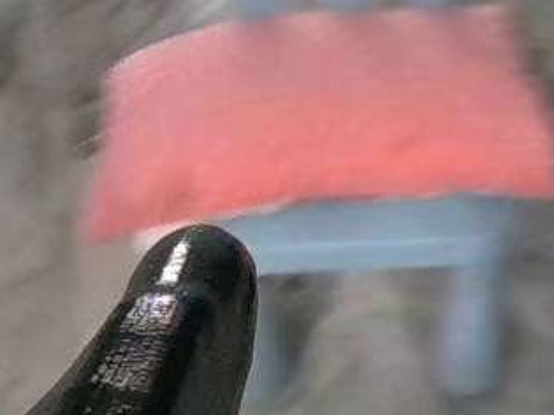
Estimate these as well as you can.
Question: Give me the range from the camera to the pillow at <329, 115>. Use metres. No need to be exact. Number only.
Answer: 0.61

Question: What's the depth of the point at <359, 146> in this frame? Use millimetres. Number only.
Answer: 591

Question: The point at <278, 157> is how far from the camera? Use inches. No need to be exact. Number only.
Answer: 24

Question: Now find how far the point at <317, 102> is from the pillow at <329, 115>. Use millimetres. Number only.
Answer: 18

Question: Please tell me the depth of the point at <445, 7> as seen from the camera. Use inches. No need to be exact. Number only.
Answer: 28

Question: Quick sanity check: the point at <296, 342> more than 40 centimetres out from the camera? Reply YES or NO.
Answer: YES

